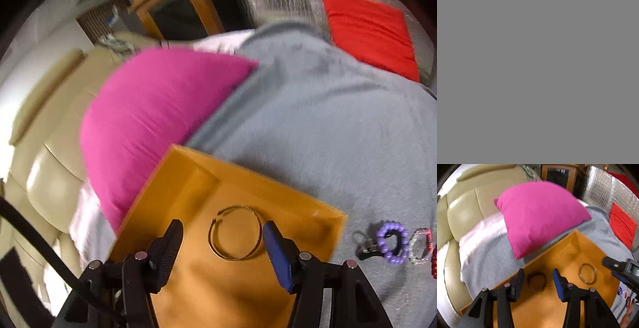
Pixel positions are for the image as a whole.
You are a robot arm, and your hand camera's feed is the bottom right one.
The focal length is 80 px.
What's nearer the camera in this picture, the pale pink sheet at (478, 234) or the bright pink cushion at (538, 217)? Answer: Out of the pale pink sheet at (478, 234) and the bright pink cushion at (538, 217), closest to the camera is the bright pink cushion.
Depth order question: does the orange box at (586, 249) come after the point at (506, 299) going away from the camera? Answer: yes
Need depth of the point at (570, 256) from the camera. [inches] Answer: In camera coordinates, the point at (570, 256) has a depth of 8in.
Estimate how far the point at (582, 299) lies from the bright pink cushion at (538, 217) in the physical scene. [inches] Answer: Measured point to point, the bright pink cushion at (538, 217) and the point at (582, 299) are 8in apart.
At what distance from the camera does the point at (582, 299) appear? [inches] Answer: The distance between the lens and the point at (582, 299) is 2in.
